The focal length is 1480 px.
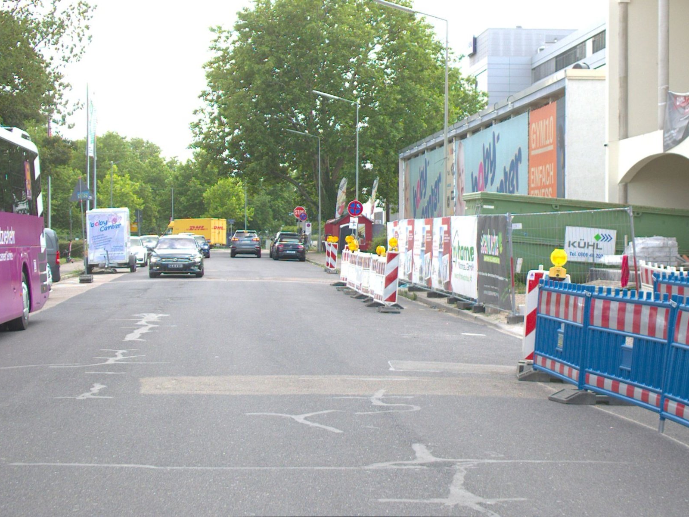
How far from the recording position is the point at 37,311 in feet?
77.3

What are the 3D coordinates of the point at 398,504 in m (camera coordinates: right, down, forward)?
(0.30, 1.36, 8.20)

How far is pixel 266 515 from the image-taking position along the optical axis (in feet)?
25.9

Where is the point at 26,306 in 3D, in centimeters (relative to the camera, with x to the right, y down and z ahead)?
(-477, 71, 2209)

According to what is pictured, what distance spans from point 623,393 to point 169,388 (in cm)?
422

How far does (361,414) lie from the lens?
1218 centimetres

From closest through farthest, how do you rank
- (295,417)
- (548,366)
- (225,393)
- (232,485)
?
(232,485) < (295,417) < (225,393) < (548,366)

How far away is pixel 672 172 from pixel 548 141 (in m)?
12.8

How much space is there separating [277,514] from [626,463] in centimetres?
289

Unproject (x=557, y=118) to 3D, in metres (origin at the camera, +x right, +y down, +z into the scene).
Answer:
(8.31, -5.41, 57.50)

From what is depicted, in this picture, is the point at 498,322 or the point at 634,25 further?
the point at 634,25

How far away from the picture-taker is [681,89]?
4209 centimetres

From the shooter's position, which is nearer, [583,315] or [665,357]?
[665,357]

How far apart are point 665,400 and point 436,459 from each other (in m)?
3.10

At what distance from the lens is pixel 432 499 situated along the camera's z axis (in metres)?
8.34

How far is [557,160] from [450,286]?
21101 mm

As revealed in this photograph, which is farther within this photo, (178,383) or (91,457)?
(178,383)

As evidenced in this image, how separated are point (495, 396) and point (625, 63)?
34423 mm

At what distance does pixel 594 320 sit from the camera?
14.3 m

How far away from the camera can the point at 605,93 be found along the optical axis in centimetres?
5235

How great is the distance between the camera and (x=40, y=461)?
959 cm

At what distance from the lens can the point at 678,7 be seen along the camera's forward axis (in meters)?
42.2

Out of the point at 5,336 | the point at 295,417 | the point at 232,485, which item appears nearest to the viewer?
the point at 232,485
